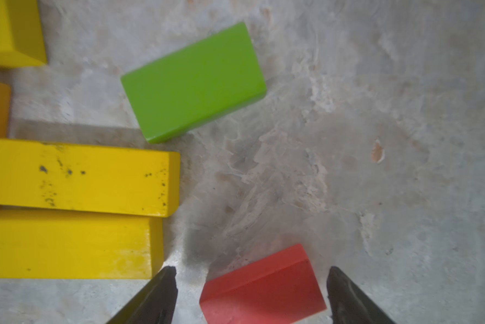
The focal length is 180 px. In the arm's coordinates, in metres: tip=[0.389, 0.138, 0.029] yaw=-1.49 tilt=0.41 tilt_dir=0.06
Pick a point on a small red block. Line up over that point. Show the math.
Small red block: at (263, 288)
Spot straight below the gripper: (250, 272)
Error right in the picture ≈ 0.007 m
Error up in the picture ≈ -0.006 m
Picture right, in the arm's axes = (cos(yaw), sin(yaw)) = (cos(-1.49), sin(-1.49)) = (0.081, -0.997)
Picture up, in the arm's axes = (-sin(yaw), cos(yaw)) = (0.997, 0.081)
Move = error right * picture right + error up * picture up = 0.007 * (0.081, -0.997) + (-0.006) * (0.997, 0.081) = (-0.005, -0.007) m
Target = tip + move = (0.389, 0.138) + (-0.005, -0.007) = (0.384, 0.131) m
Length of the move = sqrt((-0.005)^2 + (-0.007)^2) = 0.009 m
Already lined up (within 0.02 m)? 0.009 < 0.02, so yes
